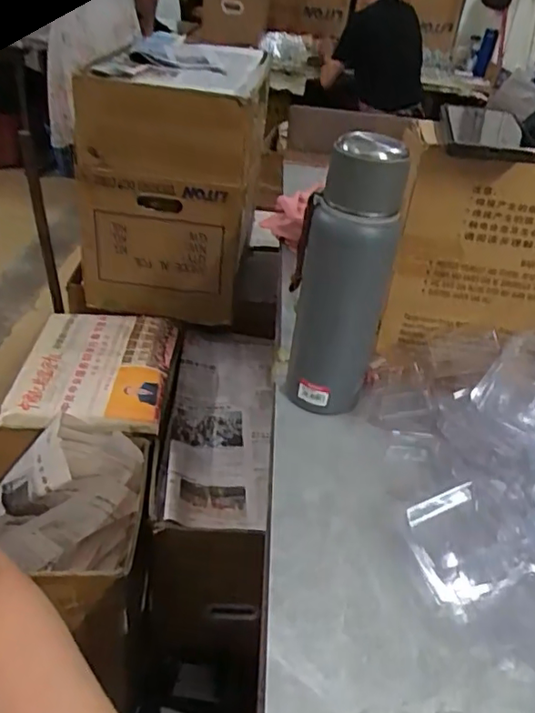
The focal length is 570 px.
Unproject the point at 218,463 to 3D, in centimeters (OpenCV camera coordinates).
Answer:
(-9.0, 19.7, 104.5)

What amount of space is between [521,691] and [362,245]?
14.44 inches

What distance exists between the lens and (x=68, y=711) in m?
0.33

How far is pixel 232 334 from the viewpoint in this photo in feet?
4.60

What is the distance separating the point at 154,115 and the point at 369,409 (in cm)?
77.8

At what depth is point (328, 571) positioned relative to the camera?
0.46m

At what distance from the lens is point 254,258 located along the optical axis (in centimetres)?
170.6

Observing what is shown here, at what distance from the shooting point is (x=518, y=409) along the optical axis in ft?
1.65

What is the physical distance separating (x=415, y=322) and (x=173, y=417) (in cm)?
63.5

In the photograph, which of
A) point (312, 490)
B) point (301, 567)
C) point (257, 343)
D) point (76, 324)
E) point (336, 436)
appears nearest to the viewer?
point (301, 567)

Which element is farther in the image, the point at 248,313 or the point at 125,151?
the point at 248,313

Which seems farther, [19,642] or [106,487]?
[106,487]

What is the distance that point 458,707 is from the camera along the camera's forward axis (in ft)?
1.24

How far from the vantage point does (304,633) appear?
0.41 meters

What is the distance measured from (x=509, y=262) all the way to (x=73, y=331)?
90.3cm

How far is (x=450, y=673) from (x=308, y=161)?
1.33m

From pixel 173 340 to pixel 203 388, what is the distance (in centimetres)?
12.4

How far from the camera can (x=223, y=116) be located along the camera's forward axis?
106.9 centimetres

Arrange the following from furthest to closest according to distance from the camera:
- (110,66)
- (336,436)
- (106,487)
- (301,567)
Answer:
(110,66) > (106,487) > (336,436) > (301,567)

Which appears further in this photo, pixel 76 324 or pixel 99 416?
pixel 76 324

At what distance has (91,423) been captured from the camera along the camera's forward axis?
3.269 feet

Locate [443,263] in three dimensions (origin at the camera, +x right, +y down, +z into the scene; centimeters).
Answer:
(18.3, -9.7, 59.0)

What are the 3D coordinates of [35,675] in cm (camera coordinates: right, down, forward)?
(-13.8, 18.9, 33.7)
